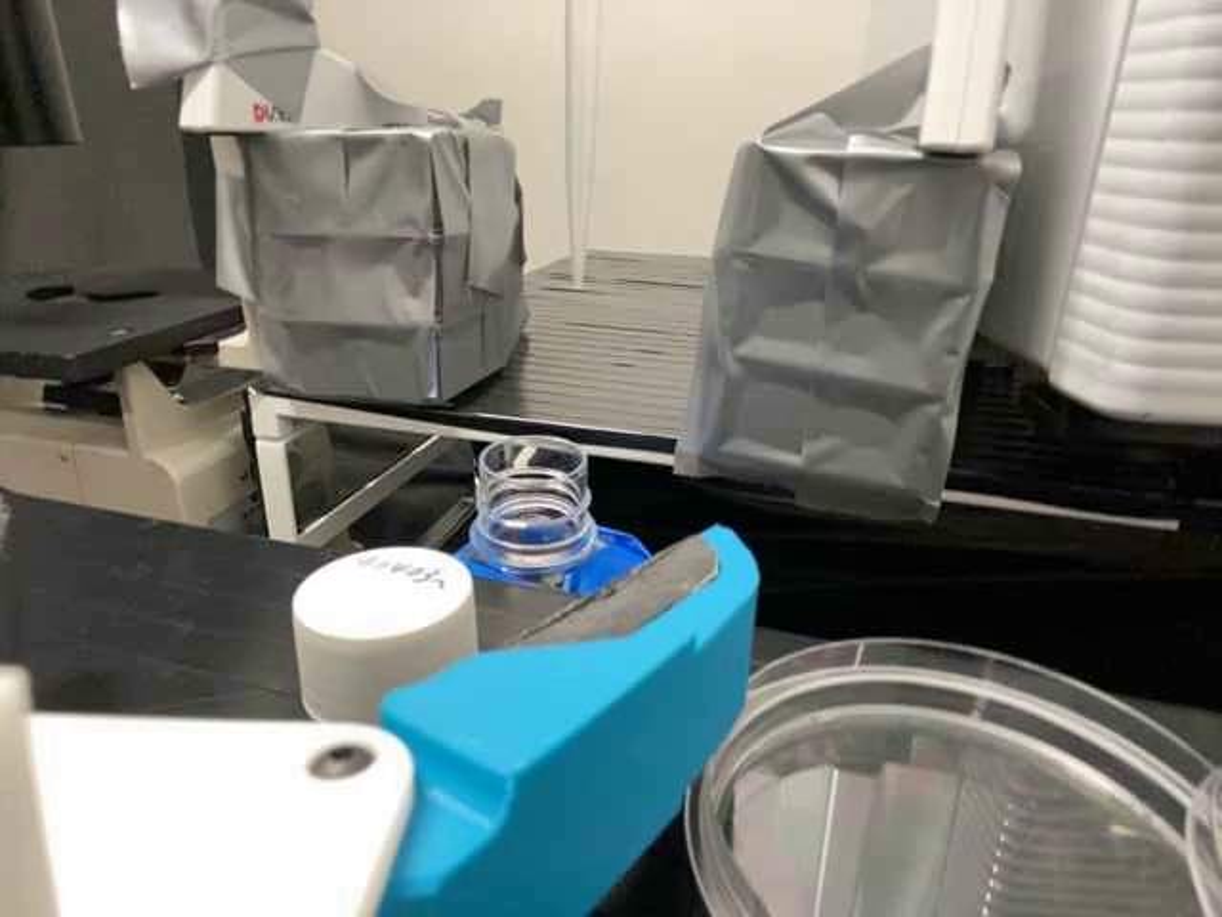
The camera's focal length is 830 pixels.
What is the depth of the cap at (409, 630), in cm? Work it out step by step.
True size ≈ 3.8 cm
Edge pixels: (294, 643), (478, 623)
Size in pixels = √((478 - 294)² + (643 - 623)²) = 185 px
Depth = focal length · true size / size in pixels = 830 · 3.8 / 185 = 17.0 cm
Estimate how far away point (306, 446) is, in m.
0.429
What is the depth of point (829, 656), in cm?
17.6
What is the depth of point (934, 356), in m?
0.274
